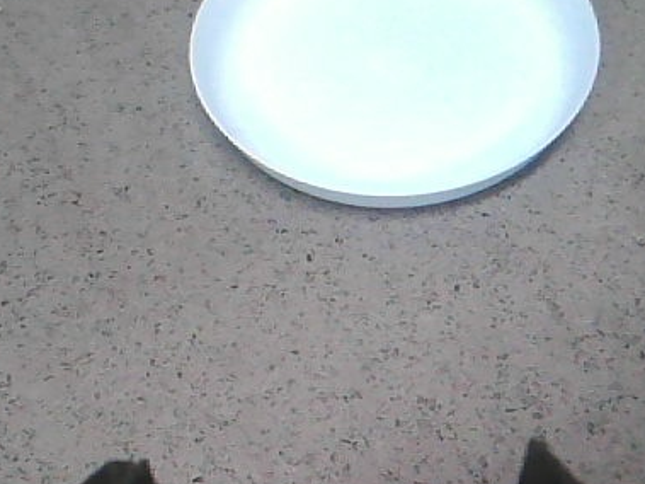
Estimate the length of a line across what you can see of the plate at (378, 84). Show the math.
Real span ~ 17.3 cm
Opposite edges: (194, 84), (591, 84)
Span in pixels = 591 - 194 = 397 px
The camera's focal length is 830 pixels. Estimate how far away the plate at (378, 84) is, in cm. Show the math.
Depth = focal length * real span / span in pixels = 830 * 17.3 / 397 = 36.2 cm
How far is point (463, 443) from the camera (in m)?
0.301
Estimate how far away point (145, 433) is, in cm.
30.9
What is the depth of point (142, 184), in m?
0.367
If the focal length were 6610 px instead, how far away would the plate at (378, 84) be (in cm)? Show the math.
Depth = focal length * real span / span in pixels = 6610 * 17.3 / 397 = 288.0 cm
